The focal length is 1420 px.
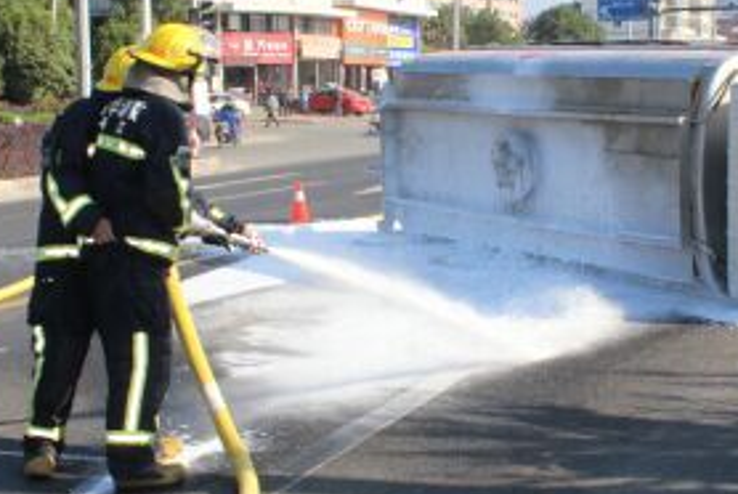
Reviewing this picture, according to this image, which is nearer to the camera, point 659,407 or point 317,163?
point 659,407

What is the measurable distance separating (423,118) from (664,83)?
9.54 ft

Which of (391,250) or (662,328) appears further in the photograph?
(391,250)

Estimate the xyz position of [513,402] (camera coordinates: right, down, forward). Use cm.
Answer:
(72, 77, 704)

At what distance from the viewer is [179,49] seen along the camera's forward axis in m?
5.73

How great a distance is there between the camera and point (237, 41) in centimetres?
6910

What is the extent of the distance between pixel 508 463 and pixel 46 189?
221 centimetres

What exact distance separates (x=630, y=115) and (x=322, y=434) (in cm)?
403

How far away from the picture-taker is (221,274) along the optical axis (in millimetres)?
11323

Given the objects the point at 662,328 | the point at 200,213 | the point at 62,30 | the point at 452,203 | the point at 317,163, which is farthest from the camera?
the point at 62,30

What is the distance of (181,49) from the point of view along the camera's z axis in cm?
573

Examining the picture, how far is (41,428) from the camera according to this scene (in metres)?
5.87

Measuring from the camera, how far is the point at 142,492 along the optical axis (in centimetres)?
565

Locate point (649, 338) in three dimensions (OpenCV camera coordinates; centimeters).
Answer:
(175, 57, 878)

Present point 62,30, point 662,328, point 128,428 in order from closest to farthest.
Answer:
point 128,428 → point 662,328 → point 62,30

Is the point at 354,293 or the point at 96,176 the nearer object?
the point at 96,176

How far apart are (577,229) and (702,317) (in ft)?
3.94

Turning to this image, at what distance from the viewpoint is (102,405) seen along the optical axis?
7144 mm

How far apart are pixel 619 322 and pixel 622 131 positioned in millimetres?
1338

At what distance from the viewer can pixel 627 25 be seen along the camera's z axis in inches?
2709

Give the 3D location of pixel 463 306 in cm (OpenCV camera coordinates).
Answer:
(64, 40, 956)

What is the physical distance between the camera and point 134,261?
18.6 ft

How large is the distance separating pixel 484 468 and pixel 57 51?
36611 mm
